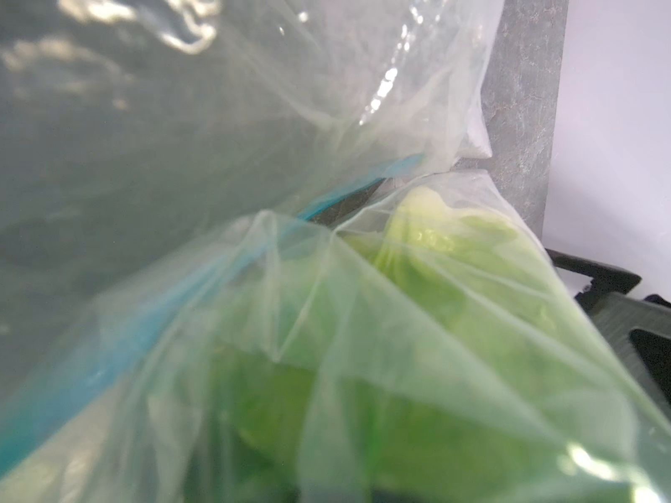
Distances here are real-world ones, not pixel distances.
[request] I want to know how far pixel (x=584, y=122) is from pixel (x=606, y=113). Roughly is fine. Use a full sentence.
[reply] The vector from pixel (x=584, y=122) to pixel (x=606, y=113) has a length of 3 cm.
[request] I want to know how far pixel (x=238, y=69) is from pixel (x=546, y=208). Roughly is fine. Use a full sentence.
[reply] The vector from pixel (x=238, y=69) to pixel (x=546, y=208) has a length of 53 cm.
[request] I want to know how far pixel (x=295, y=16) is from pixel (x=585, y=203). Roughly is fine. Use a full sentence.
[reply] The vector from pixel (x=295, y=16) to pixel (x=585, y=203) has a length of 53 cm.
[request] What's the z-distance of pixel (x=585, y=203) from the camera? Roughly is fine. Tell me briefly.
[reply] Along the camera's viewing axis, pixel (x=585, y=203) is 43 cm out.
